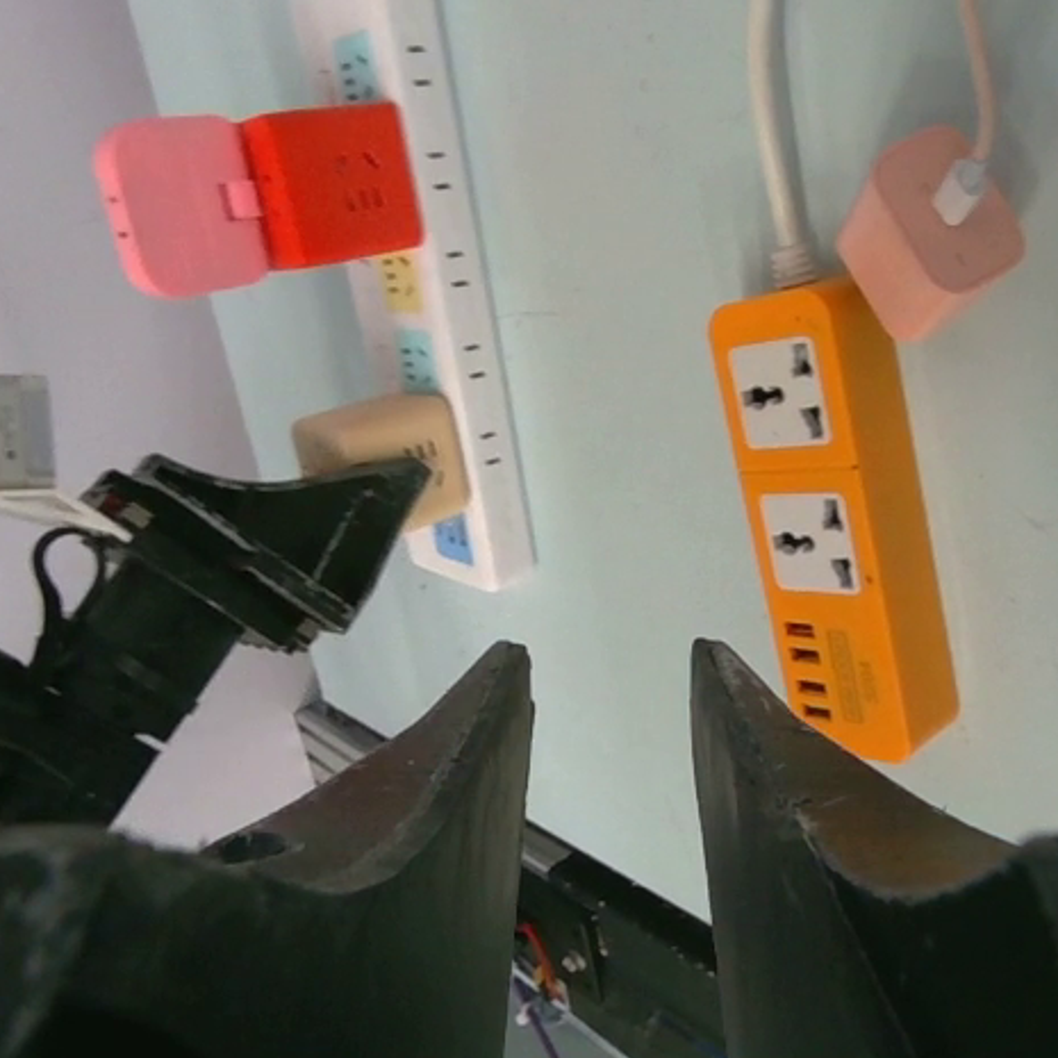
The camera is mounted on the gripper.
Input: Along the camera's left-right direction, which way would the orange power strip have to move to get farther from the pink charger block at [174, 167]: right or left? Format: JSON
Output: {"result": "right"}
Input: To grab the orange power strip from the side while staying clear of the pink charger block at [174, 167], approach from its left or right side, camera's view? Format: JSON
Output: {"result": "right"}
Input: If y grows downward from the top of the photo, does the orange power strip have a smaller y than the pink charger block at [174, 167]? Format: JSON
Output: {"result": "no"}
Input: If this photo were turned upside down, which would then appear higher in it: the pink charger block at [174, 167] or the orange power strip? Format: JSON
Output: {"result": "the orange power strip"}
